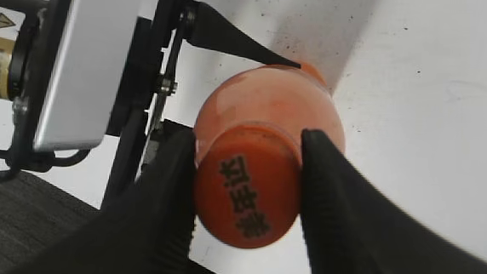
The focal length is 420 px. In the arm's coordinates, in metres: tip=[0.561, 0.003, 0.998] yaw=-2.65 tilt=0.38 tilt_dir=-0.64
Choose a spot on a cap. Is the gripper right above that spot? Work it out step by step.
Cap: at (244, 193)
Spot straight below the gripper: (249, 163)
Error right in the picture ~ 0.000 m
Error up in the picture ~ -0.004 m
Picture right, in the arm's axes = (cos(yaw), sin(yaw)) = (cos(-2.65), sin(-2.65)) = (-0.882, -0.472)
Picture up, in the arm's axes = (-sin(yaw), cos(yaw)) = (0.472, -0.882)
Move = error right * picture right + error up * picture up = 0.000 * (-0.882, -0.472) + (-0.004) * (0.472, -0.882) = (-0.002, 0.004) m
Target = tip + move = (0.561, 0.003) + (-0.002, 0.004) = (0.559, 0.007) m
Distance to move = sqrt((-0.002)**2 + 0.004**2) = 0.004 m
Lined up (within 0.02 m)? 0.004 < 0.02, so yes
